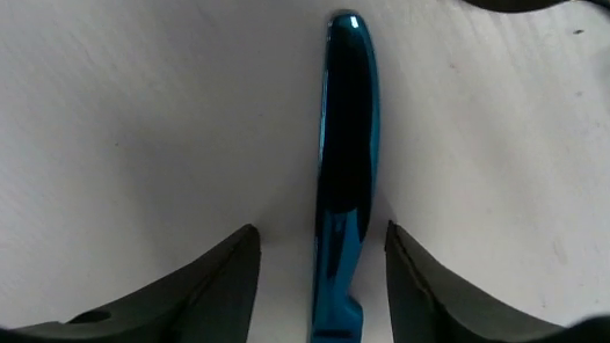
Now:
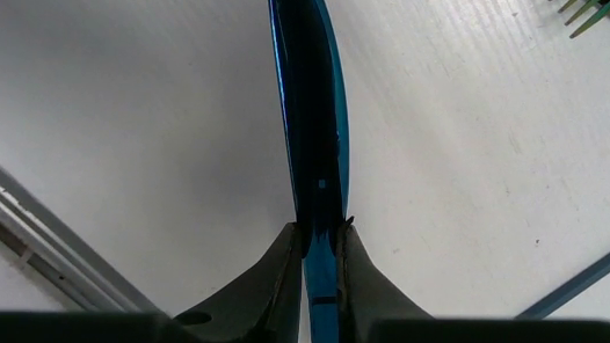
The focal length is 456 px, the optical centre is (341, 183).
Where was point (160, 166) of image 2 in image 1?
[87, 263]
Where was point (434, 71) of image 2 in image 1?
[459, 162]
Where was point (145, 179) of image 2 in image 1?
[68, 277]
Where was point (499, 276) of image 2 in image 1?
out of view
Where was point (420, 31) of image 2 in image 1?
[444, 111]
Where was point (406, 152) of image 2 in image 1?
hidden
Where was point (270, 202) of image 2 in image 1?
hidden
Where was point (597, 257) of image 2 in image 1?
out of view
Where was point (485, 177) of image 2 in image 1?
[517, 290]
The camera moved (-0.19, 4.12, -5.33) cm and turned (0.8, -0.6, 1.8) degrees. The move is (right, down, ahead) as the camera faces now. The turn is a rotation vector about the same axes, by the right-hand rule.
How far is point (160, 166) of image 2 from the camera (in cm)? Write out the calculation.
In image 1: (87, 263)
Lens distortion: small
With the camera's turn undone = (87, 263) rotated by (-0.8, 0.6, -1.8) degrees = (95, 277)
Shift in y = 277 − 166 = 111 px
Pixels from centre = 277 − 183 = 94 px
Depth = (focal length × move down − pixels from centre × move ahead) / shift = (456 × 4.12 − 94 × (-5.33)) / 111 = (1878.72 − (-501.02)) / 111 = 2379.74 / 111 = 21.4 cm
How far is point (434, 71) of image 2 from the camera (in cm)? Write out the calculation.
In image 1: (459, 162)
Lens distortion: small
With the camera's turn undone = (459, 162) rotated by (-0.8, 0.6, -1.8) degrees = (463, 165)
Shift in y = 165 − 71 = 94 px
Pixels from centre = 165 − 183 = -18 px
Depth = (focal length × move down − pixels from centre × move ahead) / shift = (456 × 4.12 − (-18) × (-5.33)) / 94 = (1878.72 − 95.94) / 94 = 1782.78 / 94 = 19.0 cm
